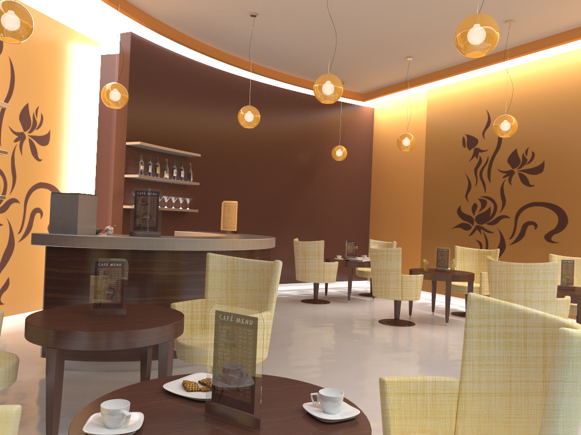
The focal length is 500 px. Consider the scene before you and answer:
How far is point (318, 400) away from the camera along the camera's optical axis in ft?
5.14

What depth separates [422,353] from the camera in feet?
16.7

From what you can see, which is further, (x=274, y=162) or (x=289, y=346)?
(x=274, y=162)

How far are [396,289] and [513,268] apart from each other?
6.08 feet

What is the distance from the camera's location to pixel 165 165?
7409mm

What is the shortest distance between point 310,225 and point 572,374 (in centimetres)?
857

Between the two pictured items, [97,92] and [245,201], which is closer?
[97,92]

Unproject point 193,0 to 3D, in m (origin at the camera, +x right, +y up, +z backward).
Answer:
(-1.22, 2.72, -6.30)

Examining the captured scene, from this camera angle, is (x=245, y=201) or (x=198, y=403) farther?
(x=245, y=201)

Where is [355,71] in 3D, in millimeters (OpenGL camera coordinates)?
(1148, 2593, -8895)

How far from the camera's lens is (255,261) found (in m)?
3.72

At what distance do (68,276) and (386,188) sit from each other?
740 centimetres

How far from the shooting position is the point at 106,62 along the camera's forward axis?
26.0 ft

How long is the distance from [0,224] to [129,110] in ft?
7.24

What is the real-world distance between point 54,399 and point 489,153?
7.49 metres

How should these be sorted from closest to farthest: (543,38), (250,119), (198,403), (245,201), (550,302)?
(198,403)
(550,302)
(250,119)
(543,38)
(245,201)

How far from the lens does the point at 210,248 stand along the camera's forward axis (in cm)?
433

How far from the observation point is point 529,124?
7.64 m

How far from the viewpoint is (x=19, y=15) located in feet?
11.6

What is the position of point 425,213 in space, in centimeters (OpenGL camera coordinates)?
(252, 7, -938)

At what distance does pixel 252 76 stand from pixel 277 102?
680 mm

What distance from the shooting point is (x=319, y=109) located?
10005 mm

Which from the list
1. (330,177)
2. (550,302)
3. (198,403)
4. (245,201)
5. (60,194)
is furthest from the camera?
(330,177)
